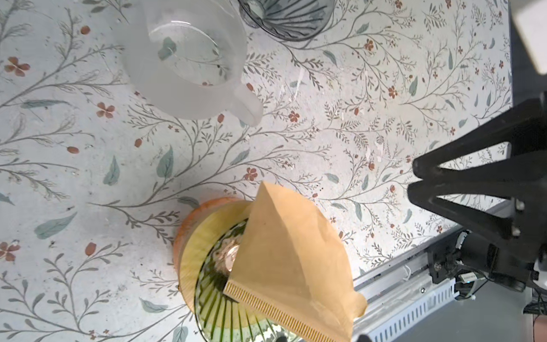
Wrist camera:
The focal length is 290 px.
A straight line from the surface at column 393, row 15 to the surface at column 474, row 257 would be 0.415m long.
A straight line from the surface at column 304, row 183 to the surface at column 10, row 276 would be 0.286m long.
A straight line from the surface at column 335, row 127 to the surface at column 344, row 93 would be 0.047m long.
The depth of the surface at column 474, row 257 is 0.462m.
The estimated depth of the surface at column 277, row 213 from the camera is 0.164m.
